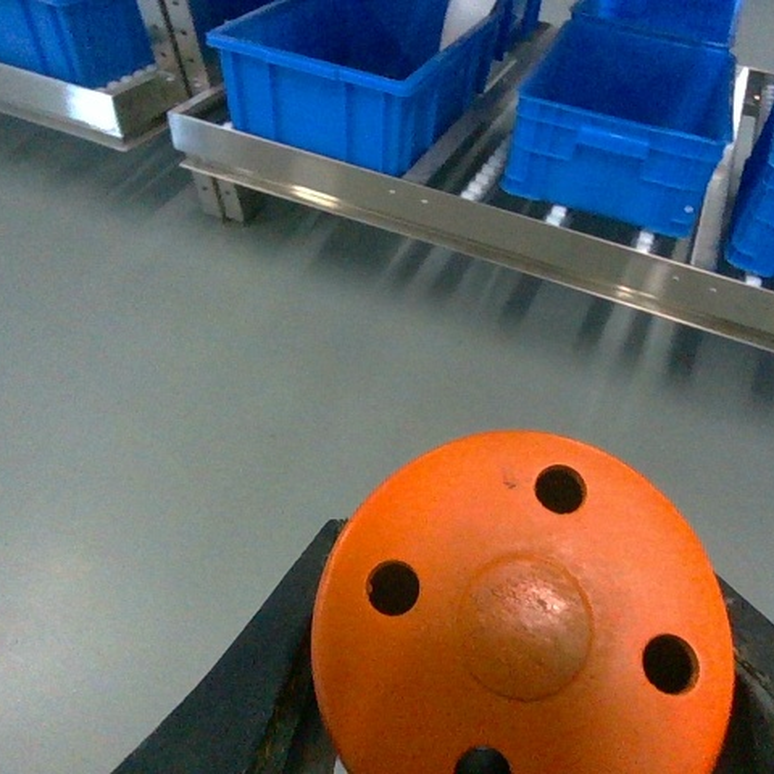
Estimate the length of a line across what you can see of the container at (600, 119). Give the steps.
Real span: about 30.0 cm
Edges: (520, 101), (723, 148)
Span in the image = sqrt((723 - 520)^2 + (148 - 101)^2) = 208 px
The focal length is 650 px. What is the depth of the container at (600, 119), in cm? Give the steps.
Depth = focal length * real span / span in the image = 650 * 30.0 / 208 = 93.8 cm
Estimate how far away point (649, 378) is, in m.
1.292
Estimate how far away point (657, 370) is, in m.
1.307
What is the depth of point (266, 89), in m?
1.033
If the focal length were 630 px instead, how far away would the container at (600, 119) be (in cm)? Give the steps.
Depth = focal length * real span / span in the image = 630 * 30.0 / 208 = 90.9 cm
